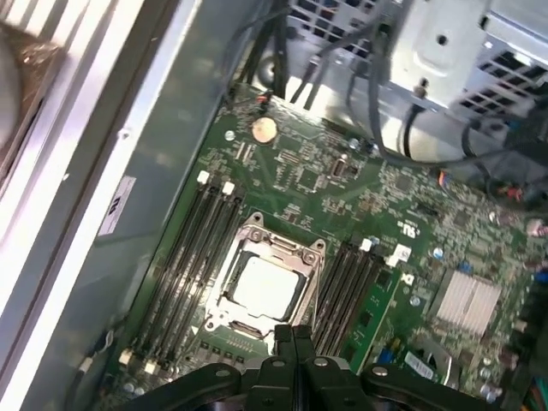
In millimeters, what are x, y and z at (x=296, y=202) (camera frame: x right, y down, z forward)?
(20, -5, 276)

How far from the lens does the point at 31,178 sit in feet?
0.94

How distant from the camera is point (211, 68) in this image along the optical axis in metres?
0.21

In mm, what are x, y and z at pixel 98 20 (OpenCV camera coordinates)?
(-149, -162, 288)

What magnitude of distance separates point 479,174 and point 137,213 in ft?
0.93

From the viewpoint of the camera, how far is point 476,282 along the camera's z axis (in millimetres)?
276

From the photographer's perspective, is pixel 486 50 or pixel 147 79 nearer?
pixel 147 79

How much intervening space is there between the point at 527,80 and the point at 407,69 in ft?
0.32

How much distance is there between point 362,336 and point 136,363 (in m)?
0.17

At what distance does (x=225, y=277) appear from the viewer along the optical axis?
0.27m

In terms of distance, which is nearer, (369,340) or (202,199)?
(369,340)

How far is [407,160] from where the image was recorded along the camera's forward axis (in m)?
0.27

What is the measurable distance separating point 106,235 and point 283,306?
0.15 m

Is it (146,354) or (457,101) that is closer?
(146,354)

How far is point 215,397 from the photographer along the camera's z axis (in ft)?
0.33

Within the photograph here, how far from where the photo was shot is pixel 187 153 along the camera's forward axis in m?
0.25

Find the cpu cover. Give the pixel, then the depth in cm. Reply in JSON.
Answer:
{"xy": [278, 247], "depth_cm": 26.9}

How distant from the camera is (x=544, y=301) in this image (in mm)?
279
